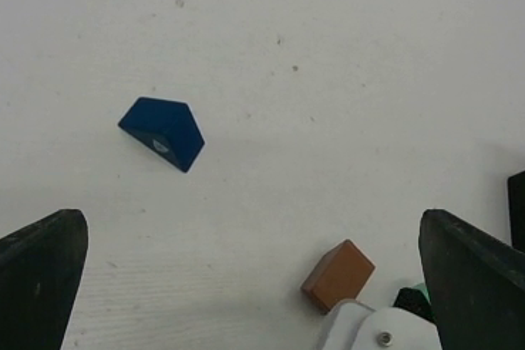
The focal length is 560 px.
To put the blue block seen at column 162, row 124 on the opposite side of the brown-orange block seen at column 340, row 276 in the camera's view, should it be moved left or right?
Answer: Right.
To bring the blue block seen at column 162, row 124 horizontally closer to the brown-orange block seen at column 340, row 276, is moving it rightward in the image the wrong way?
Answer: No.
